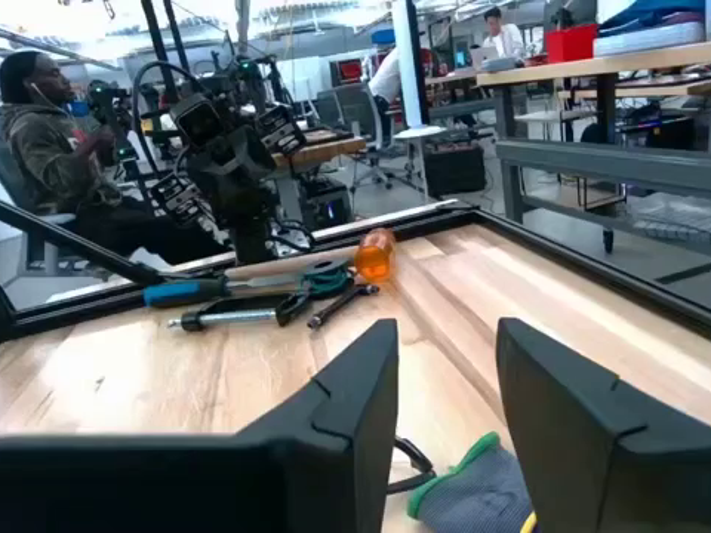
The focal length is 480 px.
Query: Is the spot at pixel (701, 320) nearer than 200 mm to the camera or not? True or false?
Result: false
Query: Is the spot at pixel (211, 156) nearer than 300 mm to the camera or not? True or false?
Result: false
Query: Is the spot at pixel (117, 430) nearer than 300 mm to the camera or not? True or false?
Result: false
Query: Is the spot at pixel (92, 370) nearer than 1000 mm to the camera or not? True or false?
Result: true
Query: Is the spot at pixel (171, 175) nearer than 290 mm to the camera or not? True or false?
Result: false
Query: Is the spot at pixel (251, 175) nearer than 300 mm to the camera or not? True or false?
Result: false
